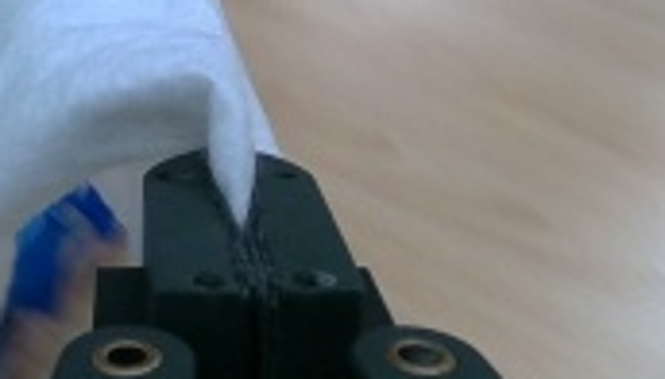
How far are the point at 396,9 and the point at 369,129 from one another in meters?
0.083

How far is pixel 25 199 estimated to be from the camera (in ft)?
0.386

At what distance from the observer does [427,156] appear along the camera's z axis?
0.897ft

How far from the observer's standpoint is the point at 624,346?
0.753 feet

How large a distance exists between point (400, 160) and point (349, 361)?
198 millimetres

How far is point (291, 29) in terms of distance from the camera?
1.043 ft

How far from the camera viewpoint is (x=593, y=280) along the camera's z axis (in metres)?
0.245

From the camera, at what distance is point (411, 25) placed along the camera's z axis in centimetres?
33.5

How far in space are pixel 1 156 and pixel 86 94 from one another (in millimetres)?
19

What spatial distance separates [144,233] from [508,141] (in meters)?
0.214

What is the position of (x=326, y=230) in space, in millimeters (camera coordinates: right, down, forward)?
(-1, 4, 90)

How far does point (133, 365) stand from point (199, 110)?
43 millimetres

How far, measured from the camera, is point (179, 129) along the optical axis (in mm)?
108

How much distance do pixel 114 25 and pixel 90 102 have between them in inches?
0.68

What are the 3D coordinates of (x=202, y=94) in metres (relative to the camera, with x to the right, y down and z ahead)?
(-0.016, -0.012, 0.104)

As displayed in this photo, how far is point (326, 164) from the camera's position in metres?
0.262

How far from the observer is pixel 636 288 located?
24.6cm

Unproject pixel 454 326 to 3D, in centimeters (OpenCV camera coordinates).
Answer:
(2.9, 3.4, 22.2)
